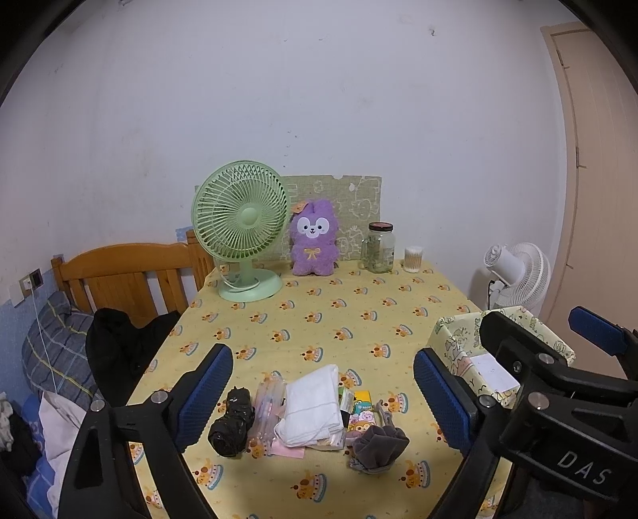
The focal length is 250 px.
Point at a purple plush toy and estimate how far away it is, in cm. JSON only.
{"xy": [313, 228], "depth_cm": 67.5}
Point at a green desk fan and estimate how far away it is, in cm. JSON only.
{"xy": [240, 206], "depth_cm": 44.7}
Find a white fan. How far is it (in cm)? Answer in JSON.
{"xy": [521, 267], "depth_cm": 66.1}
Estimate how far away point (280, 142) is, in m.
0.641
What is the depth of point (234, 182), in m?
0.429
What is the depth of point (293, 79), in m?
0.555
